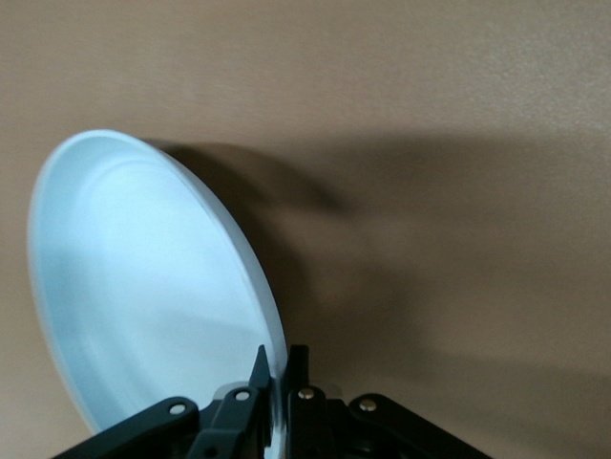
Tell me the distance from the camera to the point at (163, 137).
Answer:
Approx. 19.2cm
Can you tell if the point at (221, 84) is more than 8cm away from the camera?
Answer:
Yes
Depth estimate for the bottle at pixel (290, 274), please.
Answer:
I can't see the bottle here.
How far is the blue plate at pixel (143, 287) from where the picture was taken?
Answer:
Approx. 21.7cm
